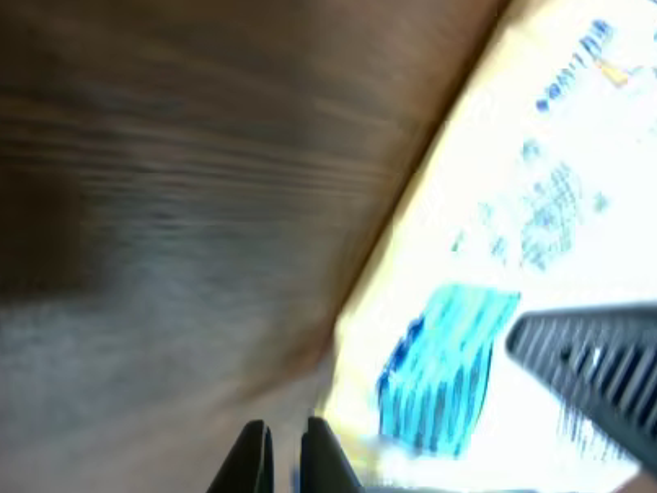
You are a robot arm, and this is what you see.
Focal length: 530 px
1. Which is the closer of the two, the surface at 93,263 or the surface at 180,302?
the surface at 93,263
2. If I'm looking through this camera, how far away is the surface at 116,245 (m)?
~0.085m
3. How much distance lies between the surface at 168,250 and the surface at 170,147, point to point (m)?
~0.021m
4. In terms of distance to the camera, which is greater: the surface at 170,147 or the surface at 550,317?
the surface at 550,317
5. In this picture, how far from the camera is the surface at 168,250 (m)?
~0.095m
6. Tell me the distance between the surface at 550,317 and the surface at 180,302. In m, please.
~0.124m
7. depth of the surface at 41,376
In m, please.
~0.087m
